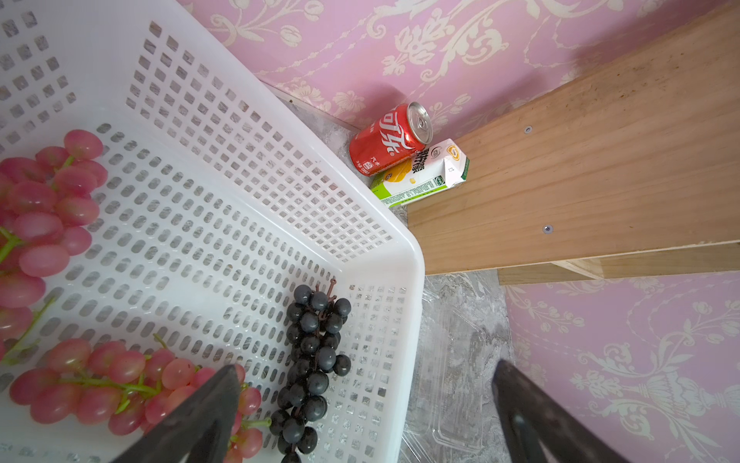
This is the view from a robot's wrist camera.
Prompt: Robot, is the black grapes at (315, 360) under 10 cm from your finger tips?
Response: No.

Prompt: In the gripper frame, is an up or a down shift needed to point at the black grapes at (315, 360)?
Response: Down.

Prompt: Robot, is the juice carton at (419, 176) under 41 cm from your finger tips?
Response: Yes.

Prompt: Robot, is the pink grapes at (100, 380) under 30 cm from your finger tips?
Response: Yes.

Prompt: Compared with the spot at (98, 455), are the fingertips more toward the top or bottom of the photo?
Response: Top.

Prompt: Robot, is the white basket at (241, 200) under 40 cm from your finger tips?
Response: Yes.

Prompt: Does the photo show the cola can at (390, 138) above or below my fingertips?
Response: Above.

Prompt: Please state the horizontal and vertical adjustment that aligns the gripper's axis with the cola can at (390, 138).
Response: 3.1 cm to the right, 3.3 cm up.

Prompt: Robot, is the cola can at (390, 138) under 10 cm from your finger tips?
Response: No.

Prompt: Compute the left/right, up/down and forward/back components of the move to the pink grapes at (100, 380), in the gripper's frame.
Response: 16.7 cm to the left, 6.6 cm down, 4.2 cm forward.

